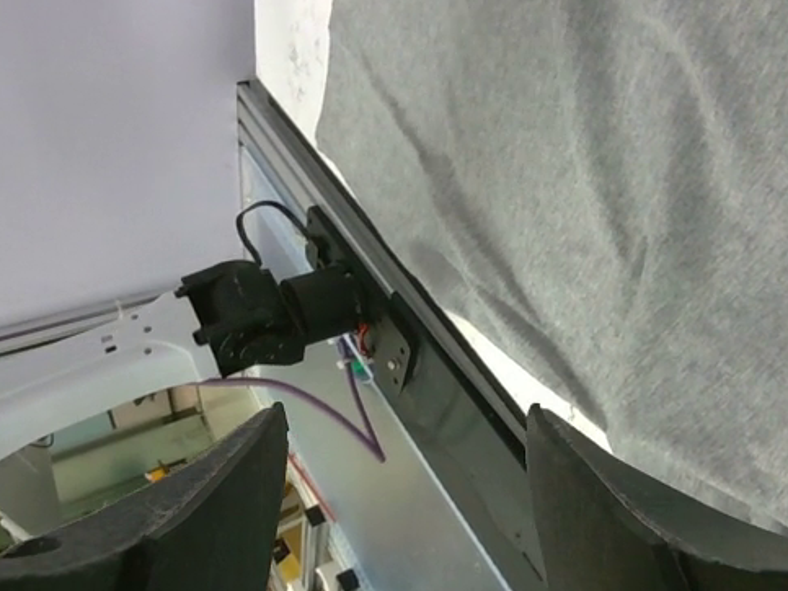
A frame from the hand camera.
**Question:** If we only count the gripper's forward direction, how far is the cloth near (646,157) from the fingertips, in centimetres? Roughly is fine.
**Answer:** around 16 centimetres

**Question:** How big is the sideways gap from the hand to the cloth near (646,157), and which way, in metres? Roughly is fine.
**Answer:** 0.10 metres right

